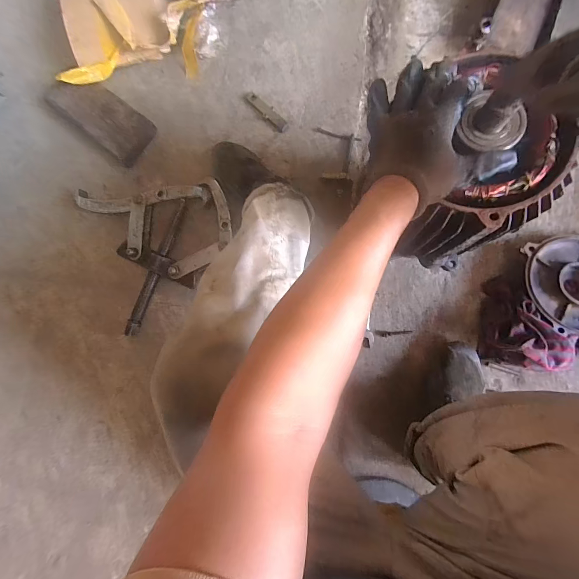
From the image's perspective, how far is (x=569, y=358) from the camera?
19.71 inches

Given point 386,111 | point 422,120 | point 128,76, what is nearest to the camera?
point 422,120

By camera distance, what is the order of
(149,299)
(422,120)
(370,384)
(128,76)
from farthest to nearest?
(128,76), (149,299), (370,384), (422,120)

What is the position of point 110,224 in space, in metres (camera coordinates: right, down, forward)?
(-0.438, -0.159, 0.739)

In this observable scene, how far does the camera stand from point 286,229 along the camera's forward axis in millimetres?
554

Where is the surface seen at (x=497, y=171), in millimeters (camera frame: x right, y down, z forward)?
(214, -122, 312)

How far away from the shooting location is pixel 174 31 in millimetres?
734

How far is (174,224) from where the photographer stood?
0.674 meters

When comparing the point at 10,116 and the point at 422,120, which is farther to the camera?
the point at 10,116

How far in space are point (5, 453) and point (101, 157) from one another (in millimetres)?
748

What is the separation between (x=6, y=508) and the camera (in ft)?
2.340

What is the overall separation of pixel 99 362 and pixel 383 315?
64.7 cm

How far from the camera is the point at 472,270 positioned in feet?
2.012

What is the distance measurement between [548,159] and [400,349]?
0.390 metres

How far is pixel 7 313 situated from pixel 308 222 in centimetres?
80.2

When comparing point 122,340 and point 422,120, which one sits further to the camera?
point 122,340

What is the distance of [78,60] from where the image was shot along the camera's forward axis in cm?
71.1

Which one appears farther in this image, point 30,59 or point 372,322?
point 30,59

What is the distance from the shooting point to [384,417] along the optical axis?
2.002 feet

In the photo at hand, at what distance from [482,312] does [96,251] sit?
86.8 cm

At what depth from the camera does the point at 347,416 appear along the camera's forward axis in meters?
0.611

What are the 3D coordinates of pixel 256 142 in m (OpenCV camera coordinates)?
(-0.075, -0.339, 0.697)

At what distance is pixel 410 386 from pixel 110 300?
2.283 feet
